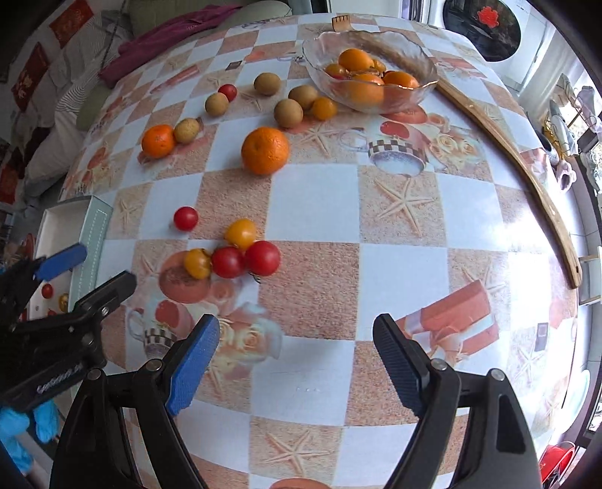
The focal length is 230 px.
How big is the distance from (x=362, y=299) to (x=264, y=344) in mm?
71

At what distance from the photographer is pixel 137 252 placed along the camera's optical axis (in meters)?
0.18

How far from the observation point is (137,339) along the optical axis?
16.0 centimetres

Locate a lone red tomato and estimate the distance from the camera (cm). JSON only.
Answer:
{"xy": [185, 218], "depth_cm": 15.9}

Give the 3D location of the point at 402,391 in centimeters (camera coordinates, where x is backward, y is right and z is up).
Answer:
(-7.2, 4.2, -5.3)

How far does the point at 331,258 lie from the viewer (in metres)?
0.15

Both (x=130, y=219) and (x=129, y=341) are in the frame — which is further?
(x=130, y=219)

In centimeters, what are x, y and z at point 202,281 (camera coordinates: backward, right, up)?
(-16.2, -6.9, -1.8)

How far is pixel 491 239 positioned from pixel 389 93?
0.449 feet

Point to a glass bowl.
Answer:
(421, 64)

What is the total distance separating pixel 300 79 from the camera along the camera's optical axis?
7.81 inches

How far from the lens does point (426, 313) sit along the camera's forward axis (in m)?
0.13

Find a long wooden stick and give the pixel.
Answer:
[527,169]

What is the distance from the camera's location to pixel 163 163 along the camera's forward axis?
0.656 feet

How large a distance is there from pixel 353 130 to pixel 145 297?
228 millimetres

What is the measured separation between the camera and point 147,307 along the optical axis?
0.541ft

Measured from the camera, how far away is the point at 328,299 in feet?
0.48

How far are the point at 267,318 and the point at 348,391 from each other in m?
0.07

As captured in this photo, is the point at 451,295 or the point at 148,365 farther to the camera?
the point at 451,295

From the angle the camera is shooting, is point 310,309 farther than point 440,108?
No
